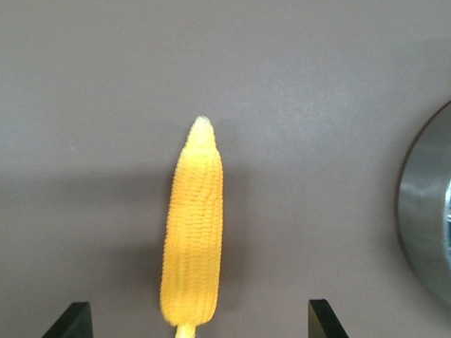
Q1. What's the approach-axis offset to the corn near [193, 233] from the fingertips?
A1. ~0.138 m

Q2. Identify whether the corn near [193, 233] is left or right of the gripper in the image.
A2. left

